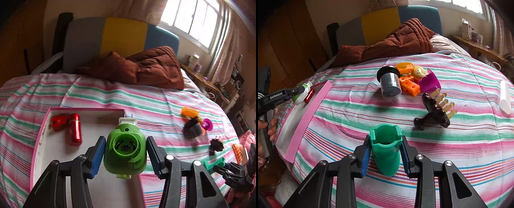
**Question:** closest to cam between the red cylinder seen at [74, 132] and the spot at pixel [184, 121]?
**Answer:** The red cylinder seen at [74, 132]

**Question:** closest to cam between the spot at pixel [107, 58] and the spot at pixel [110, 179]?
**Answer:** The spot at pixel [110, 179]

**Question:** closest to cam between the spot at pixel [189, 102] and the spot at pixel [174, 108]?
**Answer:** The spot at pixel [174, 108]

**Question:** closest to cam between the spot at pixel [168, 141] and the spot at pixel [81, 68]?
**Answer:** The spot at pixel [168, 141]

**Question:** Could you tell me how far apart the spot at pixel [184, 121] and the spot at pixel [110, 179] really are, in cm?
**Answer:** Approximately 29.3 centimeters

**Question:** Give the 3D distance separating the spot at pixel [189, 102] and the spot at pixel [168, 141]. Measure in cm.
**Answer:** Approximately 28.3 centimeters

